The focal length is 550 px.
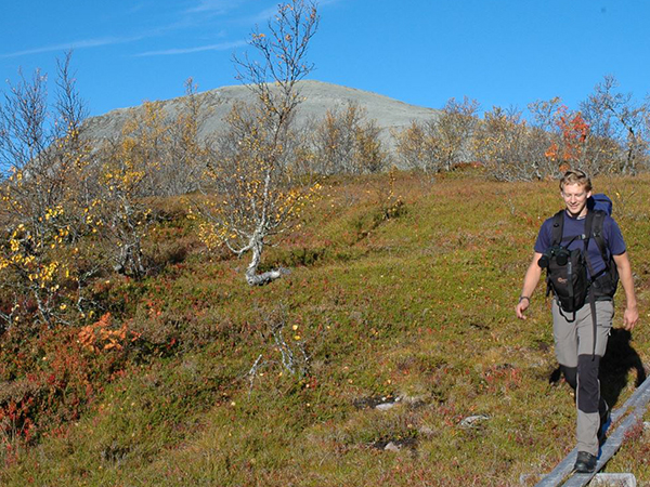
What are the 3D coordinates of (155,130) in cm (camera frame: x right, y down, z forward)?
(-1924, -1293, 6484)

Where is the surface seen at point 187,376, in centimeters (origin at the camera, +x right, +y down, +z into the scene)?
(-242, 236, 1006)

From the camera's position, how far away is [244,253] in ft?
66.7

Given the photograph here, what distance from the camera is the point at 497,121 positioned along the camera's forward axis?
5879 centimetres

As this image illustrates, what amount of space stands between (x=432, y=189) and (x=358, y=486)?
94.7 ft

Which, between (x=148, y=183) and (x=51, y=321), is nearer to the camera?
(x=51, y=321)

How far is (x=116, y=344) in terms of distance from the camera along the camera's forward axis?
1109cm

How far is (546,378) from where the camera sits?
27.9 ft

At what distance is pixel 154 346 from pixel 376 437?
584cm

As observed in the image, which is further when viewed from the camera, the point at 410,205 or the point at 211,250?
the point at 410,205

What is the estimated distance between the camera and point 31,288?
509 inches

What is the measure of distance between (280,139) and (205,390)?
1066cm

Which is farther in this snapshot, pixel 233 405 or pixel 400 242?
pixel 400 242

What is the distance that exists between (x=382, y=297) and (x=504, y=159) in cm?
4020

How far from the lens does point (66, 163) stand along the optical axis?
17766 millimetres

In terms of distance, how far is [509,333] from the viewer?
36.3 ft

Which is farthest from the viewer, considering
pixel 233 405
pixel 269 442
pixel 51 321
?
pixel 51 321

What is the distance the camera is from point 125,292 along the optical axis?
14.7 m

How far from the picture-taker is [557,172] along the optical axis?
45666mm

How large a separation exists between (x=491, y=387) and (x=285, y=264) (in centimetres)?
1079

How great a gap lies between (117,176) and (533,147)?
41034mm

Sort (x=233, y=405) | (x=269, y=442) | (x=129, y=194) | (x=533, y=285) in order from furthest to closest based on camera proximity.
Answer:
(x=129, y=194)
(x=233, y=405)
(x=269, y=442)
(x=533, y=285)

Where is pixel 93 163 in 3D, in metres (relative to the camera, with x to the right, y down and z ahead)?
(-9.39, -3.25, 23.39)
